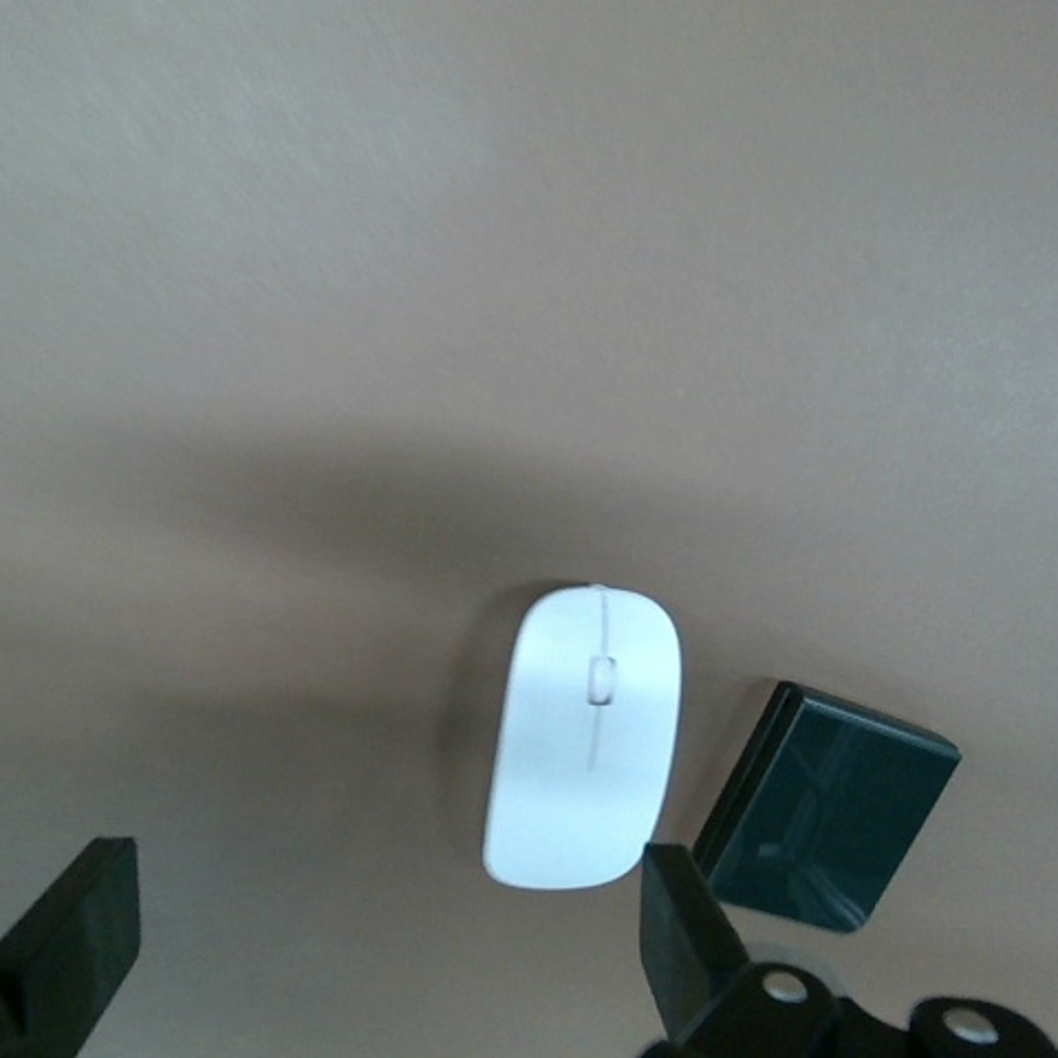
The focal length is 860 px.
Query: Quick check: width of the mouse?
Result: About 58 mm across.
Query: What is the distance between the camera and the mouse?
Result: It's about 266 mm away.
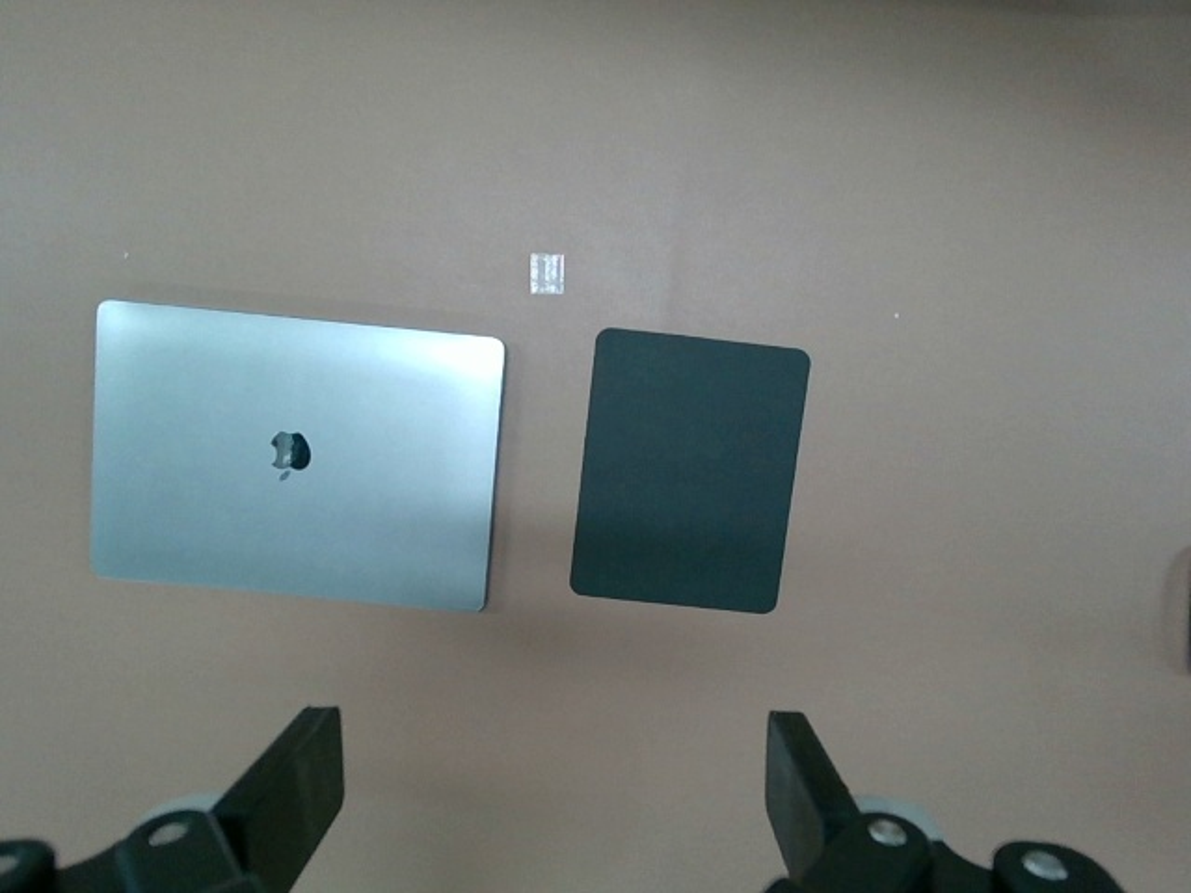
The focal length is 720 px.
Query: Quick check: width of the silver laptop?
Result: About 207 mm across.
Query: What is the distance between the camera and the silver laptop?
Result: It's about 541 mm away.
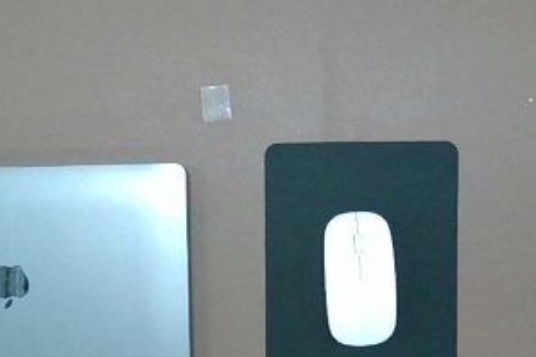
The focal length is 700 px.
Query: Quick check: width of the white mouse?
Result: About 58 mm across.
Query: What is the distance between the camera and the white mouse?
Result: It's about 585 mm away.
